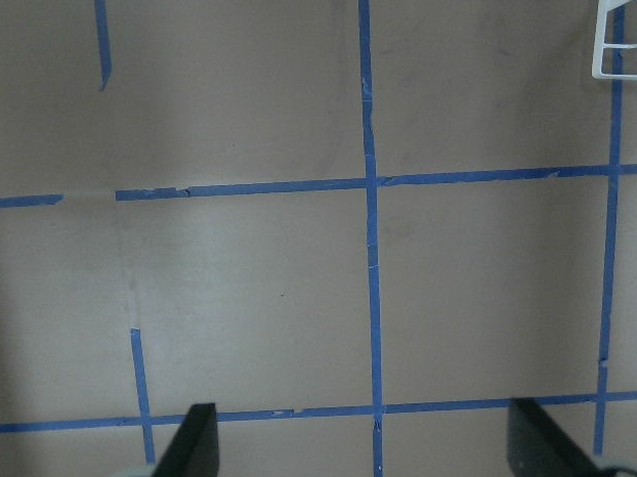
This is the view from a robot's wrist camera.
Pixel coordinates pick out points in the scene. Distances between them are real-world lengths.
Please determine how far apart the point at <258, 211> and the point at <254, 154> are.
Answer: About 5.6 centimetres apart.
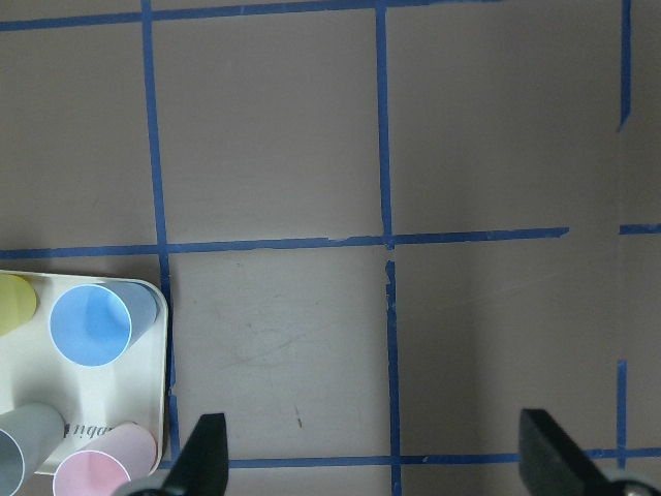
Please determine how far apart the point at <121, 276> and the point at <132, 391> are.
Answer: About 12.5 centimetres apart.
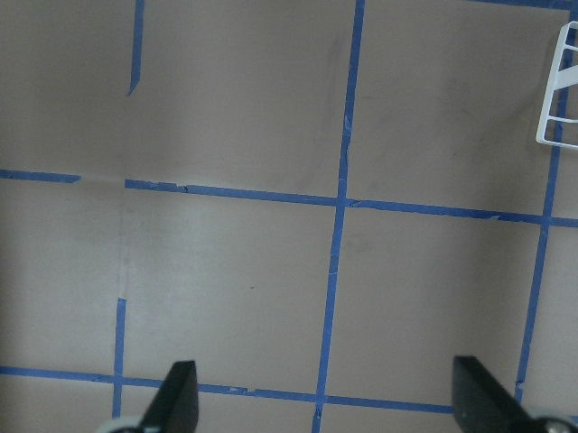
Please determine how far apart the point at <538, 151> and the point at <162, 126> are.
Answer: About 42.9 centimetres apart.
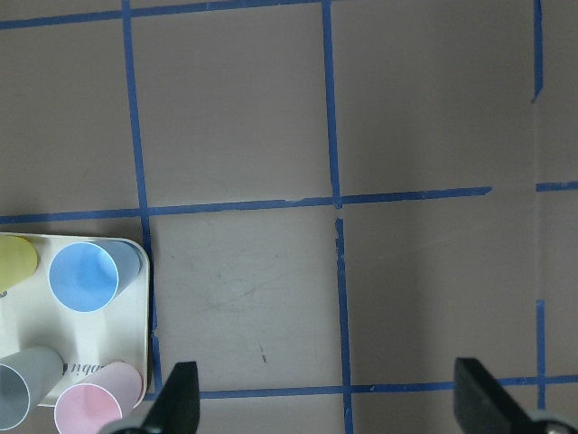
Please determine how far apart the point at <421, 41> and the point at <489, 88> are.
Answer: About 9.8 centimetres apart.
